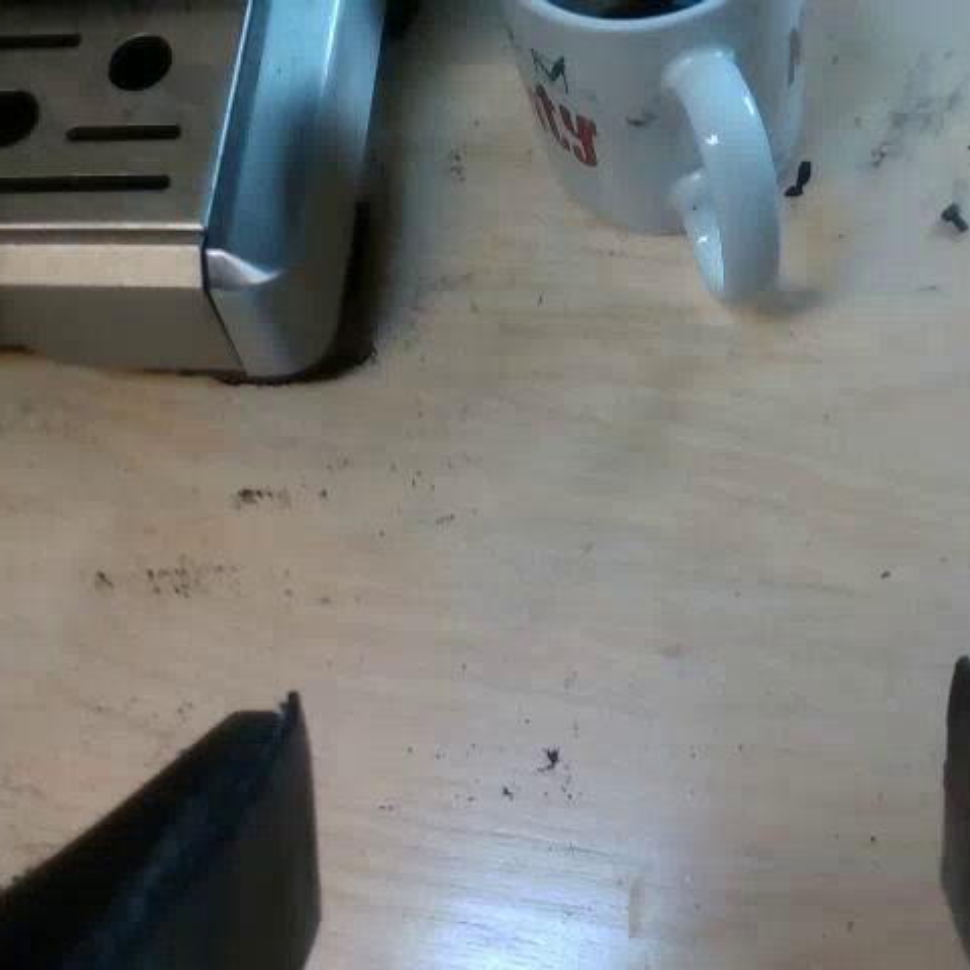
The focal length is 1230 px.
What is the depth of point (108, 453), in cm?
38.6
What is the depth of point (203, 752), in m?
0.106
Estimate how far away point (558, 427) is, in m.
0.370
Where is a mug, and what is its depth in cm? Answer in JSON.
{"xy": [647, 102], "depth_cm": 32.2}
